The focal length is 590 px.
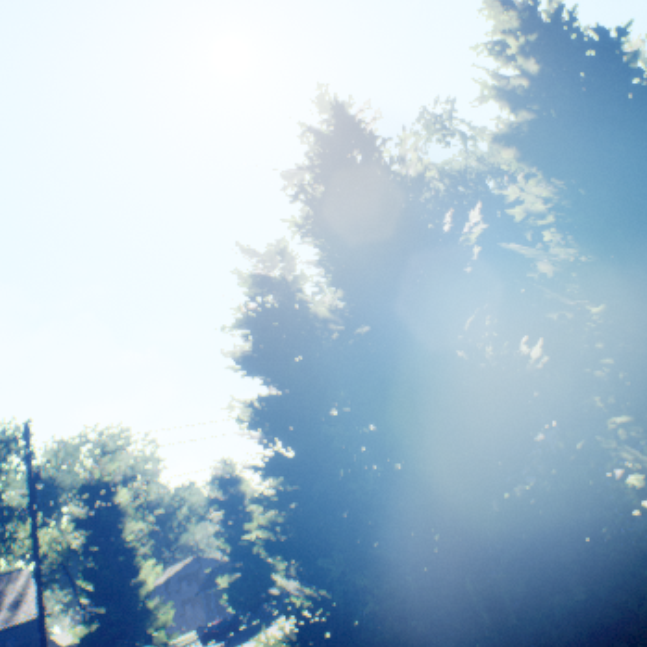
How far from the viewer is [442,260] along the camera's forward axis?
1190 cm

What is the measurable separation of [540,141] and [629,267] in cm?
273

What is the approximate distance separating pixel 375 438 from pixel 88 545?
43.6 metres

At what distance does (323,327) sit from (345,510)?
5104 millimetres

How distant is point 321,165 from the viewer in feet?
45.8

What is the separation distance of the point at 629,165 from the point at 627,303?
2.05m

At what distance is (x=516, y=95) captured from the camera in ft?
32.5

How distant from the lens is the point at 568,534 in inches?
378

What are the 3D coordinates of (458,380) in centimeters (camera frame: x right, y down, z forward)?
(283, 113, 1220)

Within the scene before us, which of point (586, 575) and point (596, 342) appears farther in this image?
point (586, 575)

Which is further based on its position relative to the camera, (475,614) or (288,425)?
(288,425)

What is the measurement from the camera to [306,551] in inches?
544

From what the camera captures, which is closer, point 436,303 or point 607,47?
point 607,47

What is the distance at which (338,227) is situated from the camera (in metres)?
13.2

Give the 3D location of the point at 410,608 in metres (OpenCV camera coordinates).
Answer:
(1.41, 4.28, 9.62)

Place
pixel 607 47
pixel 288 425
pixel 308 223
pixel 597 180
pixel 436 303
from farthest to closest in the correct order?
pixel 288 425 > pixel 308 223 > pixel 436 303 > pixel 607 47 > pixel 597 180

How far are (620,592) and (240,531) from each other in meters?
59.2

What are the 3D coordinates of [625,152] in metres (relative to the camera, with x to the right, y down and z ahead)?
(4.41, -2.48, 7.90)

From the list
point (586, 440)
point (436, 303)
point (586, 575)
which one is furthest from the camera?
point (586, 440)

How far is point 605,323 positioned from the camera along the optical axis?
27.1 feet

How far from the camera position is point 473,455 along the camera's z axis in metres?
10.9

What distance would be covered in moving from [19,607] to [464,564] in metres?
53.2

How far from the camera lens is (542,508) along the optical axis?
10.7 metres
